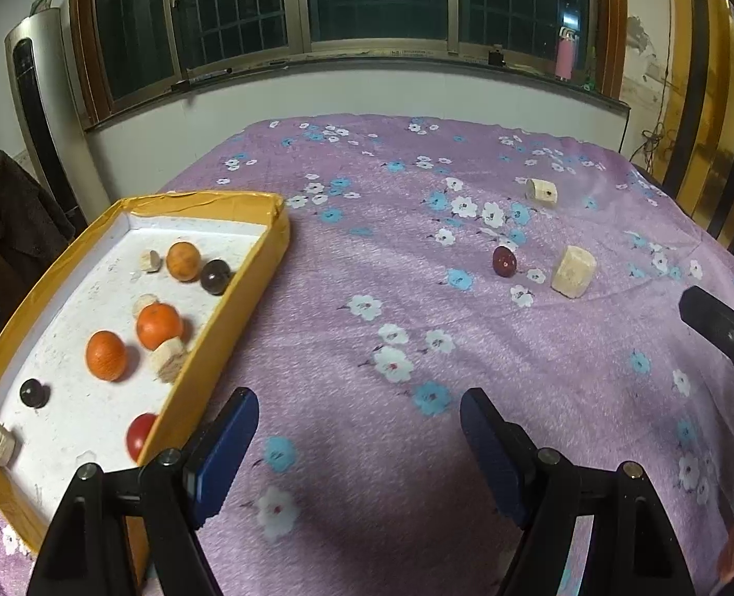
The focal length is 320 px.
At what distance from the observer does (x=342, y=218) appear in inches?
11.54

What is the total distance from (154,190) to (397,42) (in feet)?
4.736

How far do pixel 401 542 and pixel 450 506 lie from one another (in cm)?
2.9

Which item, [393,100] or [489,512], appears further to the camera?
[393,100]

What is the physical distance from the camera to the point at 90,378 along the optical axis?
163 mm

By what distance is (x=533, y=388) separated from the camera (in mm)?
164

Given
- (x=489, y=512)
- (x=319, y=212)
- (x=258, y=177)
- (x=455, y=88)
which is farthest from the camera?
(x=455, y=88)

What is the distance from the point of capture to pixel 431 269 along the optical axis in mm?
234

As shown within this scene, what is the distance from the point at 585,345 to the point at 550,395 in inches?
2.13

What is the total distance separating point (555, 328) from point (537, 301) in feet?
0.085

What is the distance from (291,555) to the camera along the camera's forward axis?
4.21 inches

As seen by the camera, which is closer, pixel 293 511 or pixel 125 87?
pixel 293 511

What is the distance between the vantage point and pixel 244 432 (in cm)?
9.2

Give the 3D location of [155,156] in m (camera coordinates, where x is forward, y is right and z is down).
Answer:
(1.271, -1.085, -0.742)

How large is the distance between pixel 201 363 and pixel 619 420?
0.246 m

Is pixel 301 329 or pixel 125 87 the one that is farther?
pixel 125 87

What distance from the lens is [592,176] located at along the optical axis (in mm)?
366

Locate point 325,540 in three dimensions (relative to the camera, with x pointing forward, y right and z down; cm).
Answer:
(11.3, -1.8, 10.9)

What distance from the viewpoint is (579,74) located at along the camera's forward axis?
81.5cm

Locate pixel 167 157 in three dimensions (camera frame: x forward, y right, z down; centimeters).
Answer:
(127.6, -100.1, -72.0)

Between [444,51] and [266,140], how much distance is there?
0.955m

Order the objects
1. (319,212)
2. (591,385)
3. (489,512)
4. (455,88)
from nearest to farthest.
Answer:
(489,512) < (591,385) < (319,212) < (455,88)

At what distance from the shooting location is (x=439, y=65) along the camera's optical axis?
2.995ft
